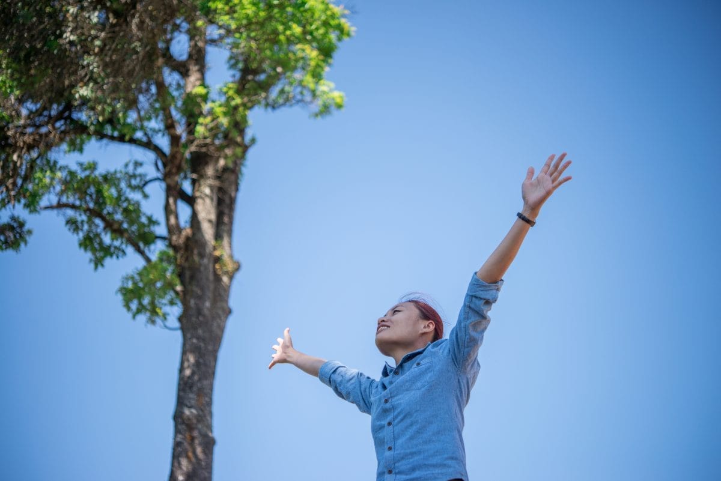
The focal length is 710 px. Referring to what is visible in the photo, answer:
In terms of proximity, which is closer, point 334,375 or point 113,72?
point 334,375

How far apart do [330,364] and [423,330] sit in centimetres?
51

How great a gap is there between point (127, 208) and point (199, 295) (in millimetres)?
1433

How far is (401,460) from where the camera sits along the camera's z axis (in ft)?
8.68

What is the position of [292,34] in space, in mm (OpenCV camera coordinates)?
(-747, -2277, 7875)

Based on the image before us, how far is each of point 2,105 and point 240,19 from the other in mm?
2557

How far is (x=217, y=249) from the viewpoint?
7.75 metres

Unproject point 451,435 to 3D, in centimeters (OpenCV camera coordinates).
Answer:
(34, 73, 266)

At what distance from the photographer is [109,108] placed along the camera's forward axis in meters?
7.12

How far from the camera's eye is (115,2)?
22.9ft

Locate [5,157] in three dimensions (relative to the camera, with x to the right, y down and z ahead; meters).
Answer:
(-3.54, -0.83, 7.11)

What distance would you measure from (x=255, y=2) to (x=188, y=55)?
1.15 meters

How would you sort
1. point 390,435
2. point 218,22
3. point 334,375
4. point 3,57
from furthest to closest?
1. point 218,22
2. point 3,57
3. point 334,375
4. point 390,435

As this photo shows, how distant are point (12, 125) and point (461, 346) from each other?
605 cm

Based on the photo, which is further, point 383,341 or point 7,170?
point 7,170

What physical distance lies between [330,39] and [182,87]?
70.8 inches

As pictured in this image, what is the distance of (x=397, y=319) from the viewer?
10.4 feet

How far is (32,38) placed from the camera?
6.71 metres

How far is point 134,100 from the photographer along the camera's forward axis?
24.3 feet

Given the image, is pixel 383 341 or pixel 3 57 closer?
pixel 383 341

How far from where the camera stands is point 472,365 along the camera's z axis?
113 inches

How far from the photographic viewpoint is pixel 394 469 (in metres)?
2.65

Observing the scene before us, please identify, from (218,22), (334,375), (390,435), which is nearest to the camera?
(390,435)
